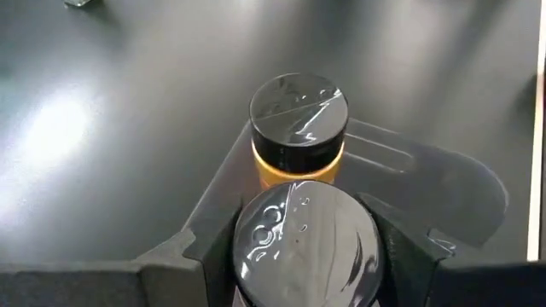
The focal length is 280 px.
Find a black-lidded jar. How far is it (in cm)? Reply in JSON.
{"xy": [308, 255], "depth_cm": 7.1}
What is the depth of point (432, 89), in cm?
26.9
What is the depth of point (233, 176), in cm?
22.5
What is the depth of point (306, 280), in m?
0.068
